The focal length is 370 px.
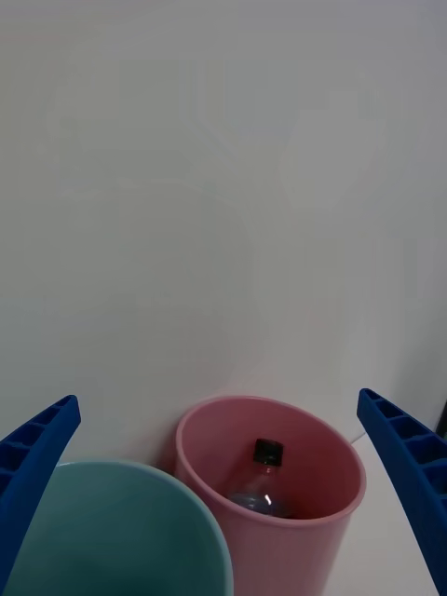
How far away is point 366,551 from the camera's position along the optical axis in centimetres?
49.1

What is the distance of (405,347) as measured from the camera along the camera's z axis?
2.403 feet

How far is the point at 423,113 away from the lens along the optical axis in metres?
0.51

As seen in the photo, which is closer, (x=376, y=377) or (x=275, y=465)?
(x=275, y=465)

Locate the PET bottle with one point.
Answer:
(264,478)

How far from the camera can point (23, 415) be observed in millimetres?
244

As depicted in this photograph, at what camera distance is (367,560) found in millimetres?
479

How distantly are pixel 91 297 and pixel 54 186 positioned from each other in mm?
76

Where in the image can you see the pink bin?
(306, 540)

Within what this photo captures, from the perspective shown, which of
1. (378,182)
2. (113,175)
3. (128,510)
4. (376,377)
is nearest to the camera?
(113,175)

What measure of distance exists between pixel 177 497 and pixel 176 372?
10.6 centimetres

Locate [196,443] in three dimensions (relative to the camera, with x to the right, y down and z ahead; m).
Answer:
(-0.026, 0.144, 0.364)

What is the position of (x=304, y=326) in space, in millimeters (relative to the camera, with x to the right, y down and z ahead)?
(103, 33, 460)

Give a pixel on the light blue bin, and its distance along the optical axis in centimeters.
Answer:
[120,530], 26.6 centimeters

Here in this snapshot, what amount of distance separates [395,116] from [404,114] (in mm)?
27

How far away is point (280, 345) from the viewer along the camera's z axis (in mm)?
437

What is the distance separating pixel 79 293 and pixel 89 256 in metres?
0.03

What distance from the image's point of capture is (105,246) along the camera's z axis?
25.0cm

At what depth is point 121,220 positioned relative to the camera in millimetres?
252

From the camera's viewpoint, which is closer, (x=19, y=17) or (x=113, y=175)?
(x=19, y=17)
